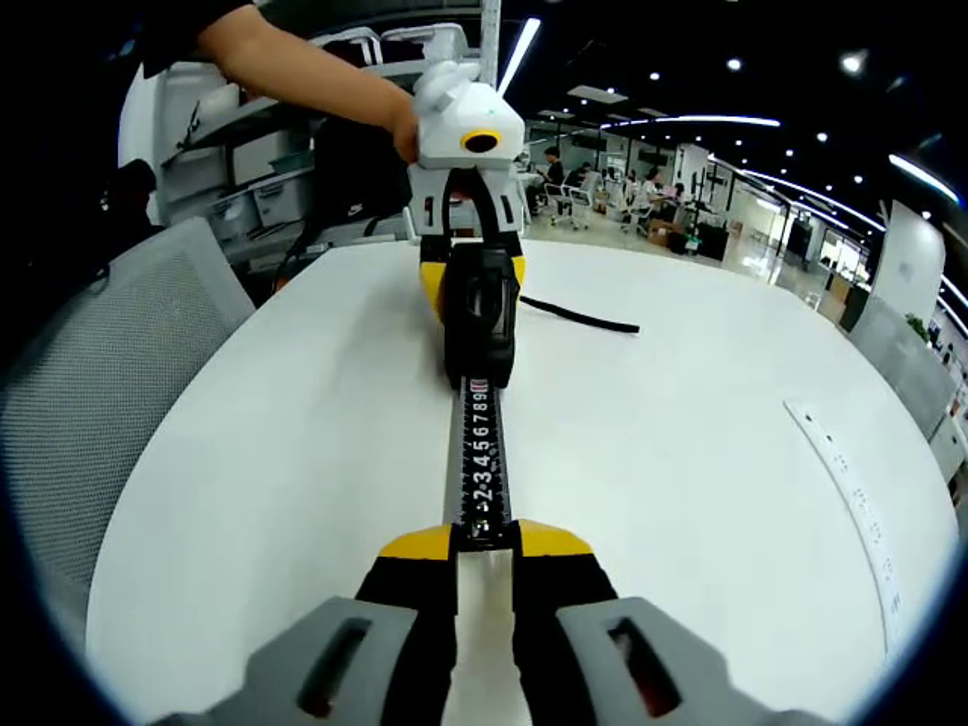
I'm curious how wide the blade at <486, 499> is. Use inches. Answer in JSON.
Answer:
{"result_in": 0.8}
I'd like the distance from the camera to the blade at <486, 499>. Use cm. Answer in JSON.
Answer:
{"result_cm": 13.1}
